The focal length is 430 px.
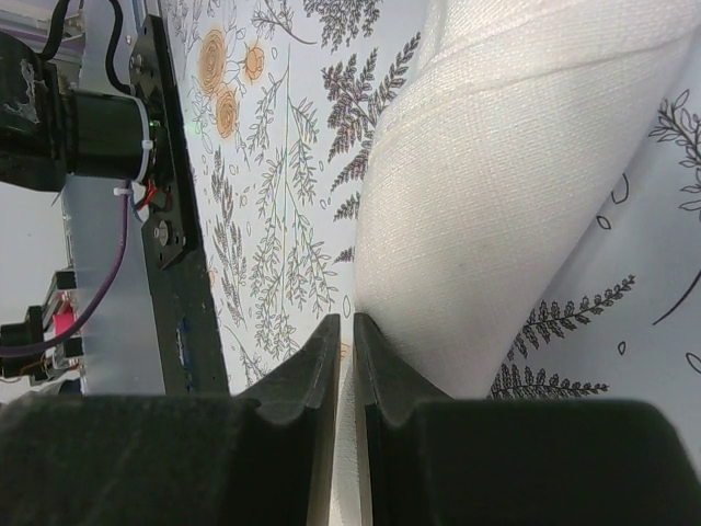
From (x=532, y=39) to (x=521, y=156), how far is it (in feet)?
0.08

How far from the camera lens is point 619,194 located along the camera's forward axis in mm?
104

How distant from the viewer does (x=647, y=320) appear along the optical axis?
0.329ft

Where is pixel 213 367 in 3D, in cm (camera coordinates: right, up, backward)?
(-9.3, -6.7, -29.0)

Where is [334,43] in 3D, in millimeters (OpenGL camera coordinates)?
(-7, 94, -179)

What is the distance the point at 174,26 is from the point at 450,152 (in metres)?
0.30

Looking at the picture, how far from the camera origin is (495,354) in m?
0.12

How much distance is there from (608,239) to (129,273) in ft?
1.44

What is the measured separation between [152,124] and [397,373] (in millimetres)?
306

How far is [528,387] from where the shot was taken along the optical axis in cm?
12.4

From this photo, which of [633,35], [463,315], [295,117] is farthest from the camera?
[295,117]

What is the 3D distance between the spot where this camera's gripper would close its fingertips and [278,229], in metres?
0.09

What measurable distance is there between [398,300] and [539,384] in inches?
1.86

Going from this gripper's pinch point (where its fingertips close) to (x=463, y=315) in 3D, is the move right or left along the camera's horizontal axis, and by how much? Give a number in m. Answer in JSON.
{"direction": "right", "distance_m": 0.030}

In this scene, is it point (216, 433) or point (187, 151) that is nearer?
point (216, 433)

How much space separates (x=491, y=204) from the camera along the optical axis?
0.10 m

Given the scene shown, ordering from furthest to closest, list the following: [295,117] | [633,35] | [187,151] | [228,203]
[187,151], [228,203], [295,117], [633,35]

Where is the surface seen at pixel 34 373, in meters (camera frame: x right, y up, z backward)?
(-0.630, -0.210, -0.847)

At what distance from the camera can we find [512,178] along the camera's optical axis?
96 millimetres

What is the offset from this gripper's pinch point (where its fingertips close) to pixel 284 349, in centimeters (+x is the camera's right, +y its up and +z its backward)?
(-3.3, -2.2, -7.1)

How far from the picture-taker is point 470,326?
0.363ft

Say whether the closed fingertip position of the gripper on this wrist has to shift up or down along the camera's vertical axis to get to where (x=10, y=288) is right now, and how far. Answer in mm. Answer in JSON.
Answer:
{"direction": "down", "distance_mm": 70}

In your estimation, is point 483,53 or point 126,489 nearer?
point 126,489

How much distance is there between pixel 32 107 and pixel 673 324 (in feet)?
1.09

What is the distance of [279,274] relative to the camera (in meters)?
0.22

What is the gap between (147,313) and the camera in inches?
15.60

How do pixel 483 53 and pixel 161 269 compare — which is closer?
pixel 483 53
